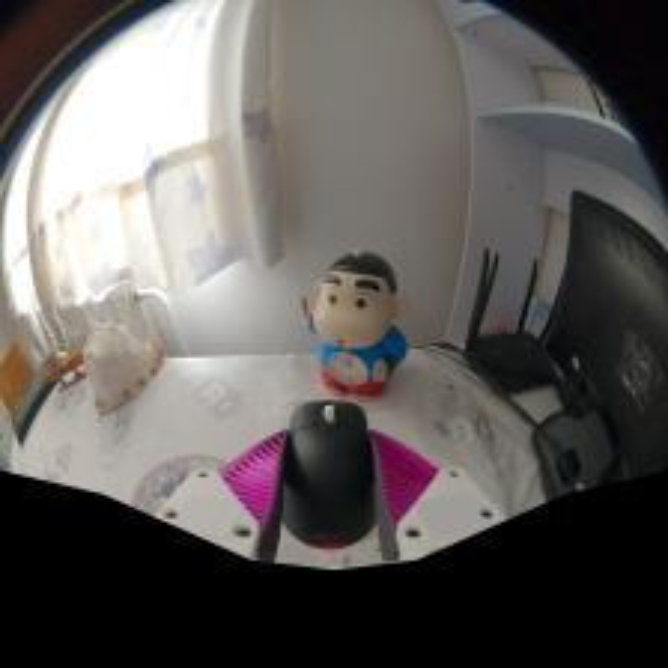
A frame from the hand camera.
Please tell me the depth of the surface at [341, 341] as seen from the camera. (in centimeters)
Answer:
33.4 cm
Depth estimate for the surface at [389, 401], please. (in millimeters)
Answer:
414 mm
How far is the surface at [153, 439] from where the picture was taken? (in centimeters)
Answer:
33.0 cm
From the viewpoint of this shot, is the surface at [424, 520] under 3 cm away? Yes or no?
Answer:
no
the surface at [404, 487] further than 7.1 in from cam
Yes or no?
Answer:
no
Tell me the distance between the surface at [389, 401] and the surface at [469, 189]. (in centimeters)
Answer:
54.6 cm
